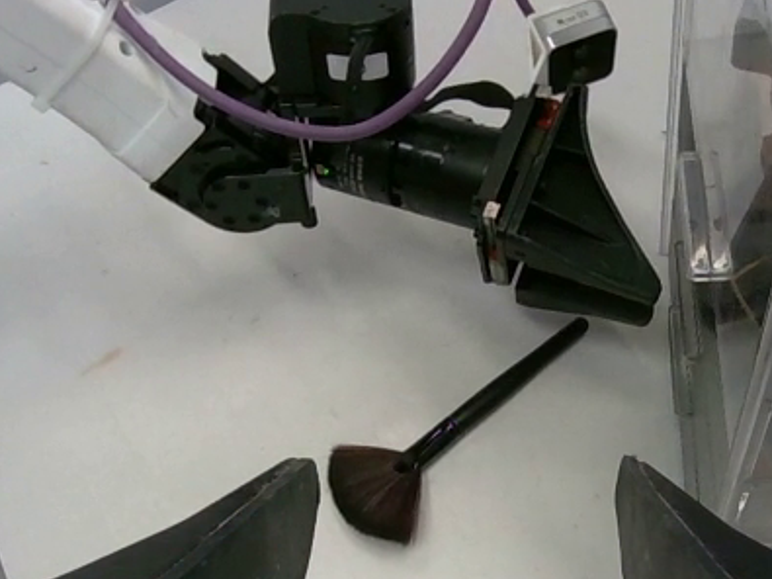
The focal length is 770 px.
<question>Camera view: the black-handled fan brush near 376,482 left or right of the gripper? Tell me briefly.</question>
<answer>The black-handled fan brush near 376,482? left.</answer>
<question>Find the depth of the black-handled fan brush near 376,482. Round it. Answer in a sentence.</question>
<answer>Its depth is about 44 centimeters.</answer>
